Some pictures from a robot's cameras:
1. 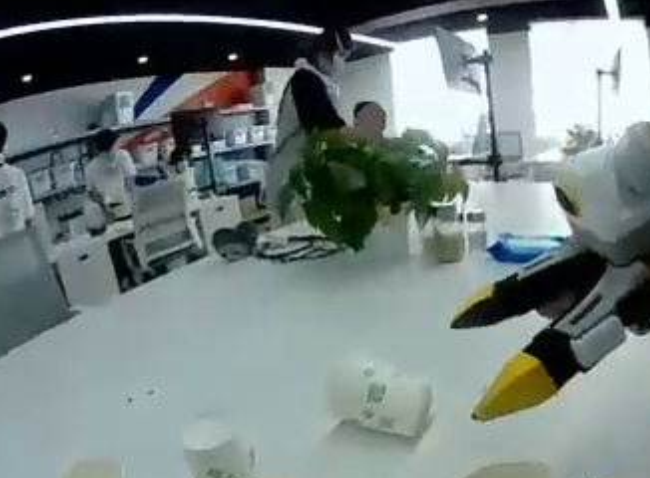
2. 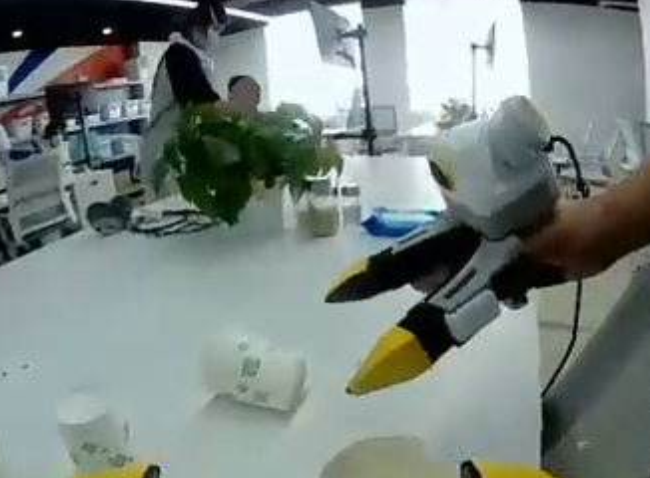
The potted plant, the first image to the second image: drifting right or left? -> left
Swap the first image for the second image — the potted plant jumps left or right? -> left
